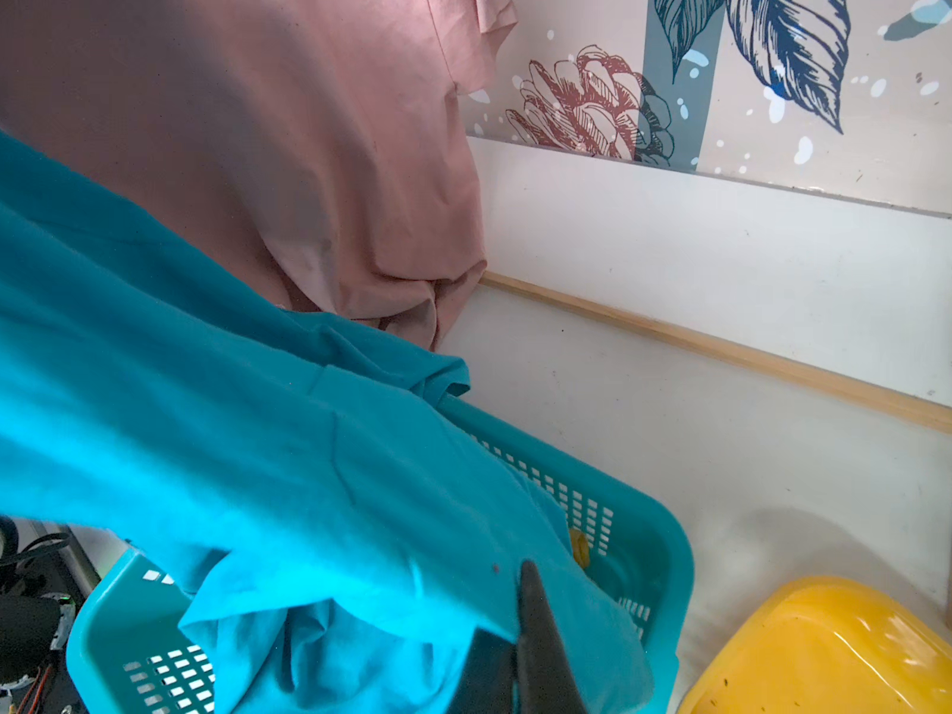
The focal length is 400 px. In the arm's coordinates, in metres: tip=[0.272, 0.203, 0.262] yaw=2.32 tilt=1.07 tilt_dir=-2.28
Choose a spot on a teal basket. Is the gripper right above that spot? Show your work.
Teal basket: at (137, 667)
Where the gripper would land: (512, 581)
Offset right in the picture ≈ -0.297 m
Offset up in the picture ≈ -0.028 m
Picture right, in the arm's axes = (cos(yaw), sin(yaw)) = (cos(2.32), sin(2.32)) = (-0.681, 0.732)
Picture up, in the arm's axes = (-sin(yaw), cos(yaw)) = (-0.732, -0.681)
Move = offset right × picture right + offset up × picture up = -0.297 × (-0.681, 0.732) + (-0.028) × (-0.732, -0.681) = (0.223, -0.198) m
Goal = tip + move = (0.272, 0.203) + (0.223, -0.198) = (0.495, 0.005) m
Length of the move = √(0.223² + (-0.198)²) = 0.298 m
Lined up (within 0.02 m)? 0.298 ≥ 0.02, so no
